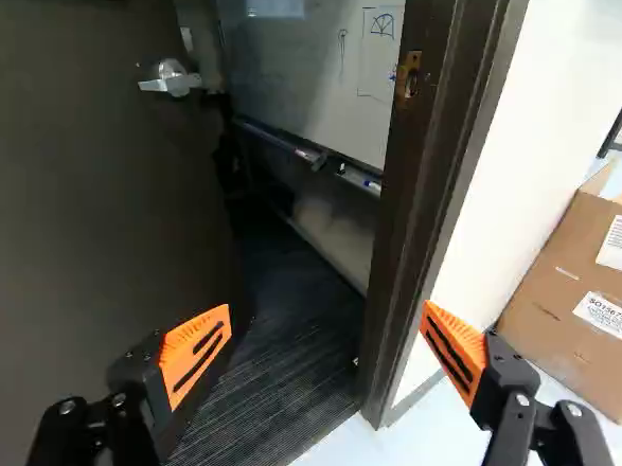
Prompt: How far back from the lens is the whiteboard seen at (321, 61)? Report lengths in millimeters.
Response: 988mm

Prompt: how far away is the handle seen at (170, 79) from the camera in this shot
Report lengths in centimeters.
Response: 58.8cm

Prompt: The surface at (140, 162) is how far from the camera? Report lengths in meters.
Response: 0.608m

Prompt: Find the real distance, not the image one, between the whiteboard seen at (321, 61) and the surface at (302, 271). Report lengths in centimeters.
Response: 104.8cm

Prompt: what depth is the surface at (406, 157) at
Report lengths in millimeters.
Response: 392mm

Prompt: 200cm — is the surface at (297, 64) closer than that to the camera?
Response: yes

